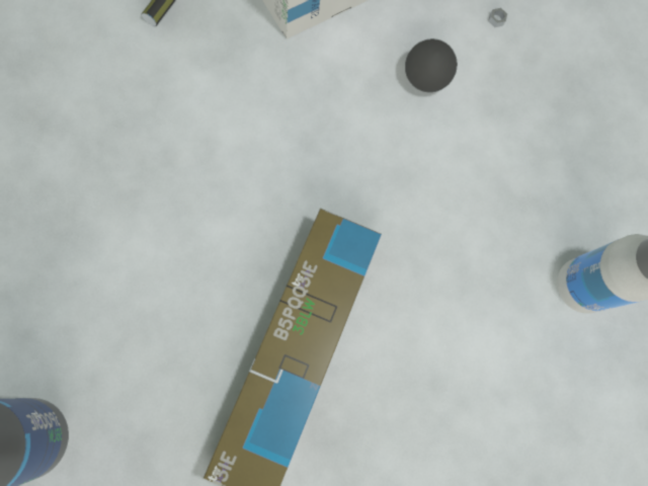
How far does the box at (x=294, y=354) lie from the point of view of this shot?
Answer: Approximately 40.4 cm.
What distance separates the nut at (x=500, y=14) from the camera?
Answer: Its depth is about 51.5 cm.
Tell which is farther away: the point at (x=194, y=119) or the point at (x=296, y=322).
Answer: The point at (x=194, y=119) is more distant.
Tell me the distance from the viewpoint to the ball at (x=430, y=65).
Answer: 46.1 cm.
